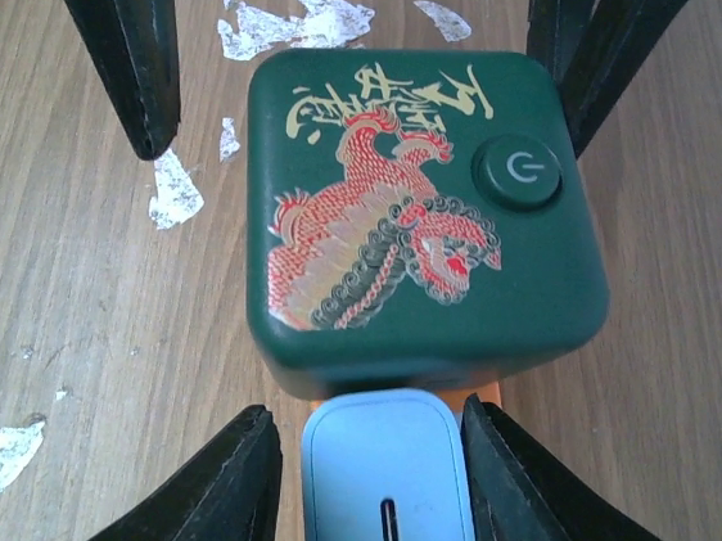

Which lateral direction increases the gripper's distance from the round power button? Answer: left
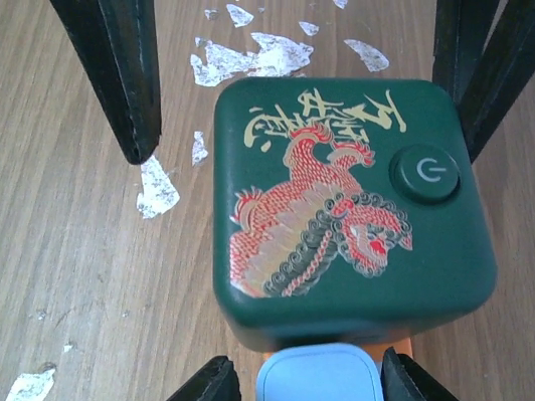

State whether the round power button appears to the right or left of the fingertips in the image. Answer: right
